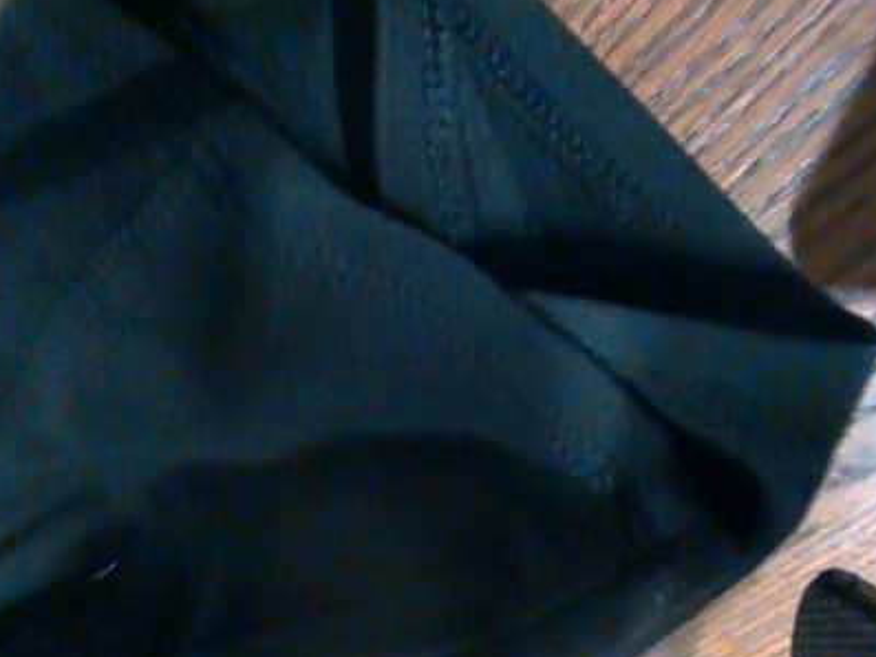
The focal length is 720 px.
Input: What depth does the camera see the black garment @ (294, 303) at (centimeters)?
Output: 11.3
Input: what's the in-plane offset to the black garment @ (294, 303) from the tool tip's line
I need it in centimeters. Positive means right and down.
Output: [-2.7, -3.0]
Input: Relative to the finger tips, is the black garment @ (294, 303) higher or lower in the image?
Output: higher
